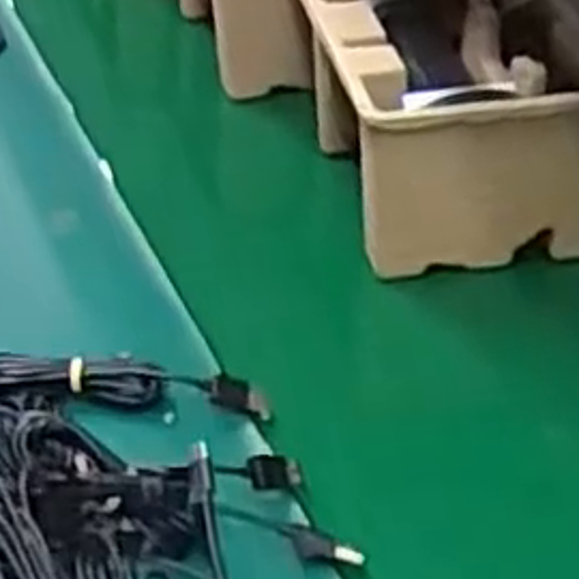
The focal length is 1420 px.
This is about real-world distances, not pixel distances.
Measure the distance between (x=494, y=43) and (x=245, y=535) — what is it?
0.369 metres

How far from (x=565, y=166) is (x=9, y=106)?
1.282 ft

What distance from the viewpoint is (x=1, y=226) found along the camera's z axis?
32.94 inches

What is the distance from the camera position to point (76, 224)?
817 millimetres

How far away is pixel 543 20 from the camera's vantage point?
0.835 m

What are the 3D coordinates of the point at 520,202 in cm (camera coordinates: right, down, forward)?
(12.1, -4.6, 75.2)

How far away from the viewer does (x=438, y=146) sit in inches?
28.30

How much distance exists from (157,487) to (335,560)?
80mm

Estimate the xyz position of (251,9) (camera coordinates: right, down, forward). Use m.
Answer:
(-0.024, -0.181, 0.910)

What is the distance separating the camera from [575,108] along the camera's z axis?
0.718 m

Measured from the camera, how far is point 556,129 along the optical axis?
2.382 ft

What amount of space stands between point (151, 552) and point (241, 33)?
0.440 metres

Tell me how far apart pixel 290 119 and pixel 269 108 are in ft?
0.059

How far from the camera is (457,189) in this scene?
29.04 inches

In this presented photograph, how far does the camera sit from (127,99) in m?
1.164

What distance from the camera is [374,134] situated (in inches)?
28.14

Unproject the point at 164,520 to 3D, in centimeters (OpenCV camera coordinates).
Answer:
(-5.2, 9.5, 58.5)
